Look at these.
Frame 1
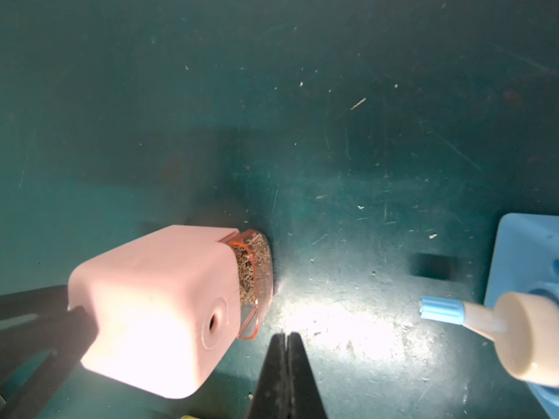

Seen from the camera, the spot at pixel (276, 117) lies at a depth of 162 mm.
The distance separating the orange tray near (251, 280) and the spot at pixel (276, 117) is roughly 94 mm.
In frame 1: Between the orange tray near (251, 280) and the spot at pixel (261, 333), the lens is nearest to the orange tray near (251, 280).
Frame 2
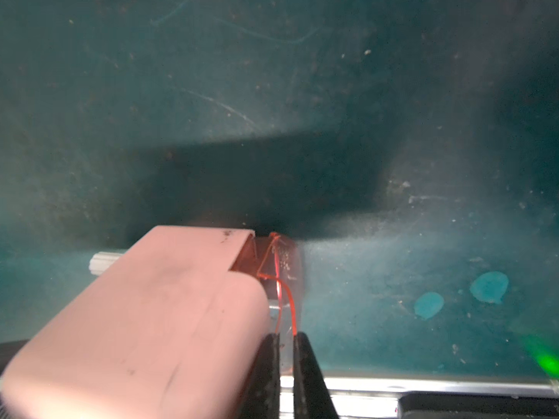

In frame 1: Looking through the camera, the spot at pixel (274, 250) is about 173 mm away.
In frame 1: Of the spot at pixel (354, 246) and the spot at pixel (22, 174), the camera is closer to the spot at pixel (354, 246).
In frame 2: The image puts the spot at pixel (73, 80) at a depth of 112 mm.
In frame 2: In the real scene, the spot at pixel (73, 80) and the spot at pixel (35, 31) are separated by 21 mm, point to point.
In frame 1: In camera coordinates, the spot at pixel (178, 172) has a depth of 186 mm.
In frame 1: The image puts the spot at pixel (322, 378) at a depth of 183 mm.
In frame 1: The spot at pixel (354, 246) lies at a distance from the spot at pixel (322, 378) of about 94 mm.
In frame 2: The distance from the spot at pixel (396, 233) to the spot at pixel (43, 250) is 206 mm.
